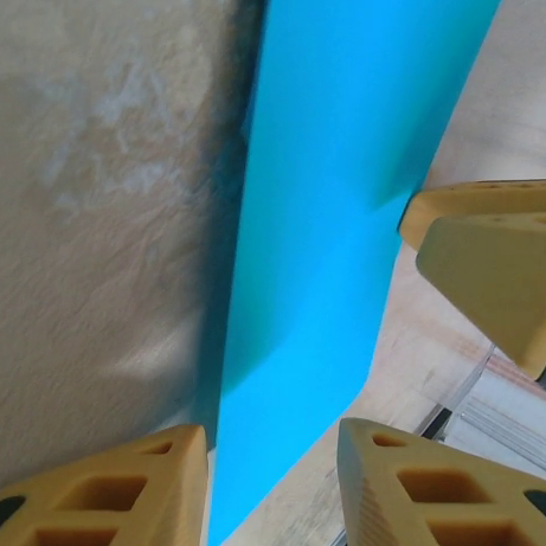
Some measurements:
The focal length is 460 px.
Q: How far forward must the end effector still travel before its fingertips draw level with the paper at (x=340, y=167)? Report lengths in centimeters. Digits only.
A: 3.6
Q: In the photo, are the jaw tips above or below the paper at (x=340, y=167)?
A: below
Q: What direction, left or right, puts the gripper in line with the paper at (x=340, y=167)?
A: right
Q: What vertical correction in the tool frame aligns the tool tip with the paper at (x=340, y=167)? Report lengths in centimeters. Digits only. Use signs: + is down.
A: -4.7
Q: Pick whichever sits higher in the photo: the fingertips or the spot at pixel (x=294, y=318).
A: the spot at pixel (x=294, y=318)
